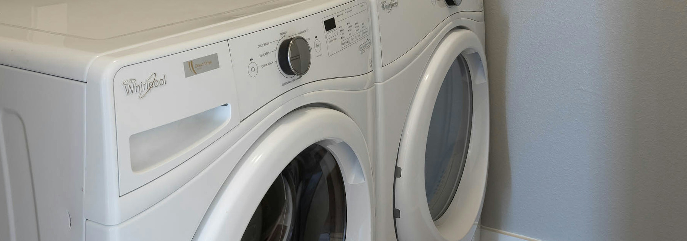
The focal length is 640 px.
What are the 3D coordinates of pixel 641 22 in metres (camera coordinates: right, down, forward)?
(0.63, -0.21, 1.41)

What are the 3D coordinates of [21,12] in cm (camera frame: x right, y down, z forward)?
(-33, -11, 63)

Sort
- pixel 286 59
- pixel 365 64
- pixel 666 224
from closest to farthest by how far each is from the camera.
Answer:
1. pixel 286 59
2. pixel 365 64
3. pixel 666 224

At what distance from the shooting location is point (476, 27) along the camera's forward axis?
1.33 meters

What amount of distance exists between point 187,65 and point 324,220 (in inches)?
15.4

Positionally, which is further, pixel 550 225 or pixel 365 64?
pixel 550 225

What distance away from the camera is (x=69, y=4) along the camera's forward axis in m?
0.70

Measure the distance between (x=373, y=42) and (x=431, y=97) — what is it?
19cm

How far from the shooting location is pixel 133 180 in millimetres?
471

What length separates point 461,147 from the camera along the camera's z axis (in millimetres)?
1391

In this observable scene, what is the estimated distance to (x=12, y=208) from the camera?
1.71ft

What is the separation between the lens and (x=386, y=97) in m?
0.87

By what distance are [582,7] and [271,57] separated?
1042mm

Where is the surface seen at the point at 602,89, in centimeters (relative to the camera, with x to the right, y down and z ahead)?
(58, -7, 149)

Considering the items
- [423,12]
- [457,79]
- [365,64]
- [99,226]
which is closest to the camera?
[99,226]

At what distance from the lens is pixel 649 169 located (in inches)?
59.4

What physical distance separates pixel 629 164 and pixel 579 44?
0.31 m

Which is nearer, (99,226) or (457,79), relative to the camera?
(99,226)

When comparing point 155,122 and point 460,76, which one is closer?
point 155,122

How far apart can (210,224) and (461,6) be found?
810 millimetres

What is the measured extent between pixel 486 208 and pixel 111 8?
126 centimetres

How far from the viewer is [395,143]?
92 cm

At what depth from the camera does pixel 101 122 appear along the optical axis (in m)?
0.45
